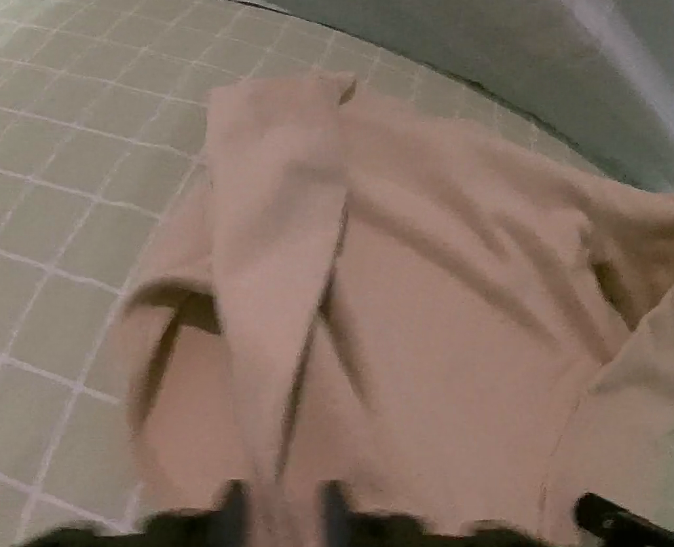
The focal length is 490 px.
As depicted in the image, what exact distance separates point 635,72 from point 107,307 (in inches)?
18.72

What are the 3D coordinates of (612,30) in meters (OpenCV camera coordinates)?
(0.251, -0.232, 0.349)

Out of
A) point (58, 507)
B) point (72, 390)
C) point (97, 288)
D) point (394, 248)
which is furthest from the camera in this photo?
point (394, 248)

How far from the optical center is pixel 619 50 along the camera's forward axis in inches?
14.17

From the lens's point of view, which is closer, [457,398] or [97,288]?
[97,288]

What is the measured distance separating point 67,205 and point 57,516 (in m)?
0.150

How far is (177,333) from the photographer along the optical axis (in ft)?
0.663

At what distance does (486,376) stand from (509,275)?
6.9cm

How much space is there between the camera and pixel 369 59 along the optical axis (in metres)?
0.383

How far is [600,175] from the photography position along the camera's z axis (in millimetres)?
445

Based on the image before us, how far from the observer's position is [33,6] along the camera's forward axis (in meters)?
0.302

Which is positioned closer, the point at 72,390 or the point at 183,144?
the point at 72,390

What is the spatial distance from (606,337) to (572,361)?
0.036 m

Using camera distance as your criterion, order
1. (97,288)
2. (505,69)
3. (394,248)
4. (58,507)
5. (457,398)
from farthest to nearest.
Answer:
(505,69) > (394,248) > (457,398) > (97,288) > (58,507)

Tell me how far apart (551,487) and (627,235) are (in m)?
0.186

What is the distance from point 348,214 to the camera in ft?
0.883

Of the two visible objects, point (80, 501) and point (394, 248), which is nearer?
point (80, 501)

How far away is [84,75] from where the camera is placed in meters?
0.272

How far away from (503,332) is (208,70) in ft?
0.833

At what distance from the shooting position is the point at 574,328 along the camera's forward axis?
291 mm

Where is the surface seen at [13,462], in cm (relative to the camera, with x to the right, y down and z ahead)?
(-12.7, 7.0, 14.9)

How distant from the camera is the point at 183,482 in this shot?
0.555 feet

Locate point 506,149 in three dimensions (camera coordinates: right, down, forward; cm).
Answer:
(11.6, -8.8, 31.3)
